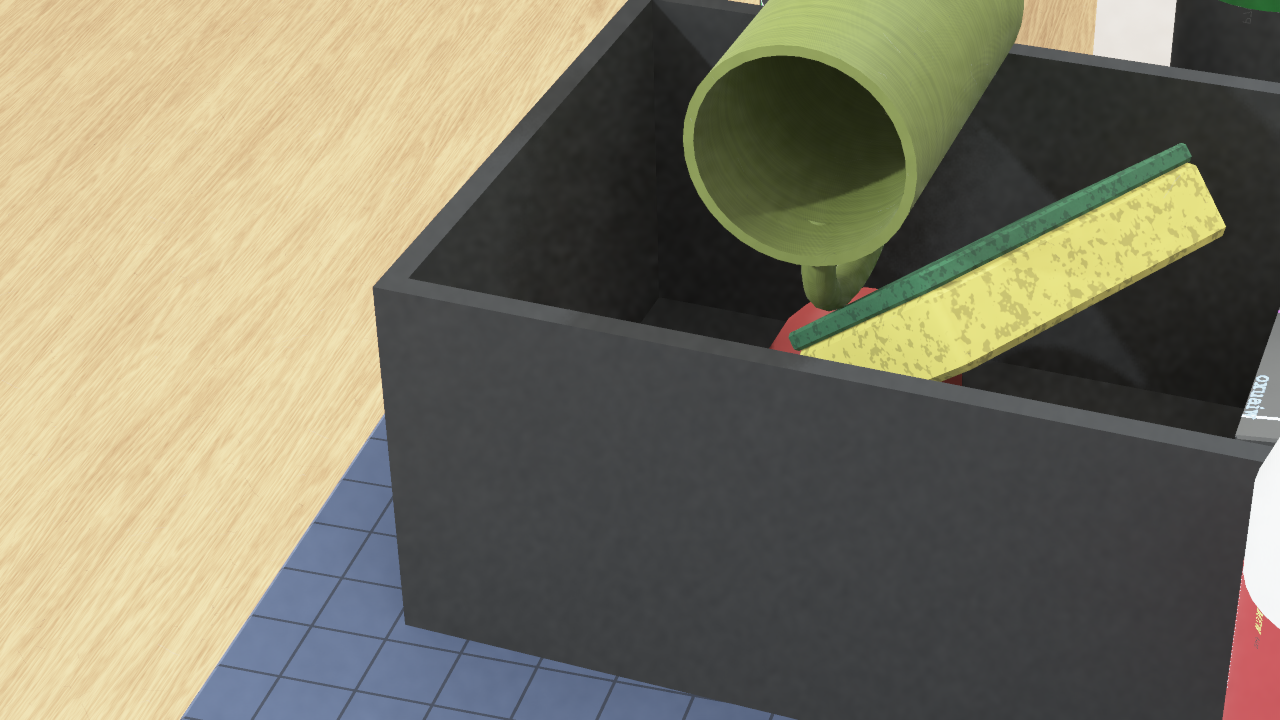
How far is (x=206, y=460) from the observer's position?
2305 mm

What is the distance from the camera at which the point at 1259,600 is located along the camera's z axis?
59.3 cm

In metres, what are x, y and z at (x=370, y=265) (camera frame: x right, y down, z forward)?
(-0.269, -0.094, 2.575)

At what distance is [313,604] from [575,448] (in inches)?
4.71

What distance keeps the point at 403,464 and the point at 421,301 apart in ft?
0.19

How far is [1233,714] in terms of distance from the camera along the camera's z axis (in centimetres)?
61.8

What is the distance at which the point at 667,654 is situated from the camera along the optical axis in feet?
2.44

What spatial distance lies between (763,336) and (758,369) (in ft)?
0.73

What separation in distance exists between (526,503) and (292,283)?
1849 millimetres

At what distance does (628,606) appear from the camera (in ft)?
2.42

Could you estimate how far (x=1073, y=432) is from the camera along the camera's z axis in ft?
2.13

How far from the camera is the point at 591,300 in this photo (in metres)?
0.85

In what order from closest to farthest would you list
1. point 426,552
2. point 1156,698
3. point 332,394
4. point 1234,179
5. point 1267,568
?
1. point 1267,568
2. point 1156,698
3. point 426,552
4. point 1234,179
5. point 332,394

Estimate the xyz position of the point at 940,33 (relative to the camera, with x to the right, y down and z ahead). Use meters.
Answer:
(0.083, -0.090, 0.710)

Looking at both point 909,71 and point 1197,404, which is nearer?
point 909,71

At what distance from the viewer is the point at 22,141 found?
2807mm

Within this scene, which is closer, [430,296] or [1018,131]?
[430,296]
